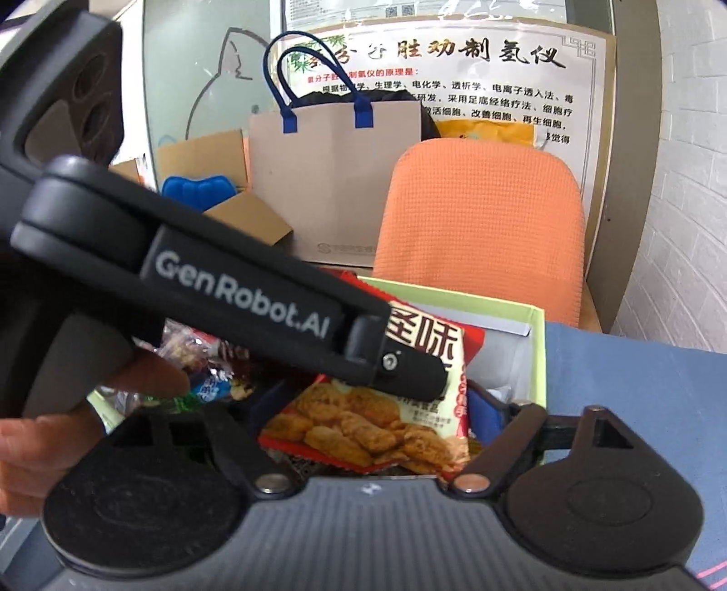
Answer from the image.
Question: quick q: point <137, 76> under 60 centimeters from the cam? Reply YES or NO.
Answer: NO

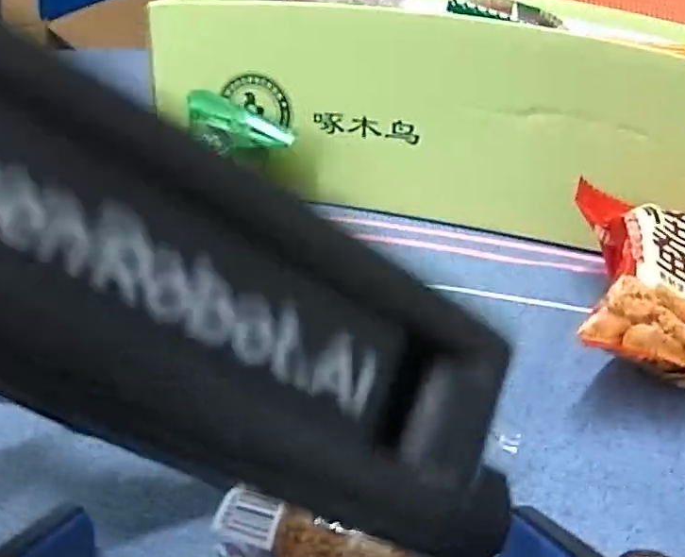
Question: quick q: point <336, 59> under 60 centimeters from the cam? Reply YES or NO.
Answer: YES

